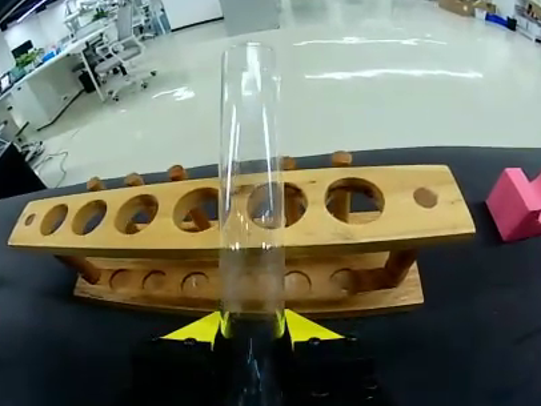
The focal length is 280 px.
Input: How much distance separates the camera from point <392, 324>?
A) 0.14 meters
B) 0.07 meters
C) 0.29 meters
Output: A)
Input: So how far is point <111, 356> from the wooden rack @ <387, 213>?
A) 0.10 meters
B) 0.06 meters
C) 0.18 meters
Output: C)
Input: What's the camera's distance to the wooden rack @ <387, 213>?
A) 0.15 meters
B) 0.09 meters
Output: B)
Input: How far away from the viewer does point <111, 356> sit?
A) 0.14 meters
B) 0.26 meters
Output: A)
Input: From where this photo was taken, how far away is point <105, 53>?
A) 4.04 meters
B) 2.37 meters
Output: B)
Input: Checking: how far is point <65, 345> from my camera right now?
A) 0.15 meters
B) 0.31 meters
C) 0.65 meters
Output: A)
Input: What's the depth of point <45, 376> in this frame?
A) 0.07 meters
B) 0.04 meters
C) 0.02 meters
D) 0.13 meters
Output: D)
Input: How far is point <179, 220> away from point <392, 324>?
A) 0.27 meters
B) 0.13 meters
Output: B)
